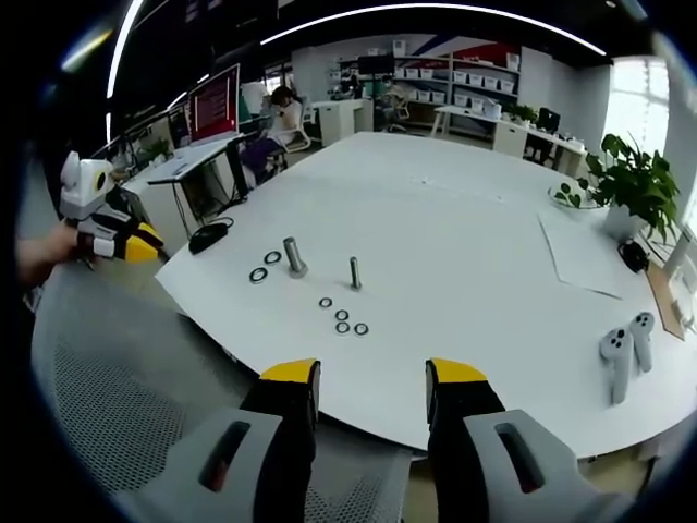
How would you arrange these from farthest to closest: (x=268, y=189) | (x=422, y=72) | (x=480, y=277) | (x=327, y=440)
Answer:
(x=422, y=72) → (x=268, y=189) → (x=480, y=277) → (x=327, y=440)

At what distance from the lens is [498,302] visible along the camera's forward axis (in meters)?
0.302

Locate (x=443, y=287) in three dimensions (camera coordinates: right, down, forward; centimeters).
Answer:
(12.0, 4.1, 33.2)

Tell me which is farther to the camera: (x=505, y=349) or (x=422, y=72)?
(x=422, y=72)

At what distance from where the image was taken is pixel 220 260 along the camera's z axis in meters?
0.407

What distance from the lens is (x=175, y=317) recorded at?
1.001ft

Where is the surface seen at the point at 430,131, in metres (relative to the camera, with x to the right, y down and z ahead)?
(1.381, -2.662, 4.091)

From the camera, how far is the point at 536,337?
0.249 meters

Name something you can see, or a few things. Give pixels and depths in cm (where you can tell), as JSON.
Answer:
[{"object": "small washers", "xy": [342, 315], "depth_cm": 30.8}, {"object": "large washers", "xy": [258, 277], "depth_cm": 36.7}, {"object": "thick stud", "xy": [292, 256], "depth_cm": 34.1}, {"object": "thin stud", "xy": [354, 272], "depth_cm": 31.6}, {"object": "potted plant", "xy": [632, 180]}]

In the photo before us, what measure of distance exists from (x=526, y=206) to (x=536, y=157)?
12.139ft

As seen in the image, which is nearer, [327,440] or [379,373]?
[327,440]

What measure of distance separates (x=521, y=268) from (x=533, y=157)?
3.981 metres

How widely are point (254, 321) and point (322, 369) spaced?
0.426 feet

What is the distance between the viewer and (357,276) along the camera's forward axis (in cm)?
32.2

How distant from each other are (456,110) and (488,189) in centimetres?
262.8

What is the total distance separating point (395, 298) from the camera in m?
0.324

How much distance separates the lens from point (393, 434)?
0.621 ft

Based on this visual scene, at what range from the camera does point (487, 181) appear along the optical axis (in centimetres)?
61.3
